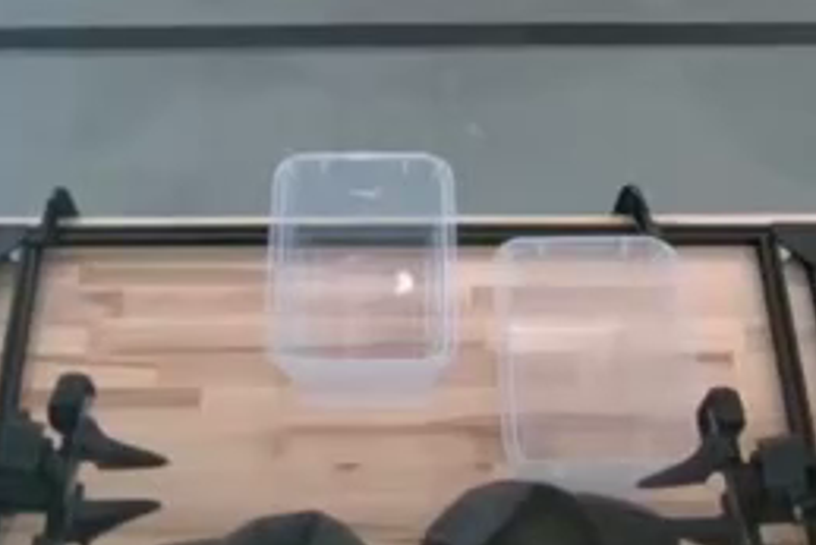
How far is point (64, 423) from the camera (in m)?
0.902
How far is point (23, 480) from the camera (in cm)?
81.6
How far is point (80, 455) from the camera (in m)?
0.898
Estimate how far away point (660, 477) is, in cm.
88.0
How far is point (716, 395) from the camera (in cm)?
88.8
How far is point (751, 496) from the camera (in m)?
0.873
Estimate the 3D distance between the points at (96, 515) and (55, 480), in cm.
5.5
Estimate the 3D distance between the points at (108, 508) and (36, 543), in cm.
6.6
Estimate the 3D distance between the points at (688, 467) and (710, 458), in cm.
2.1
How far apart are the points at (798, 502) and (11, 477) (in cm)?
63.1
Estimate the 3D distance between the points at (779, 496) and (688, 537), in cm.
9.2
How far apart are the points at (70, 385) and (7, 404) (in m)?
0.068
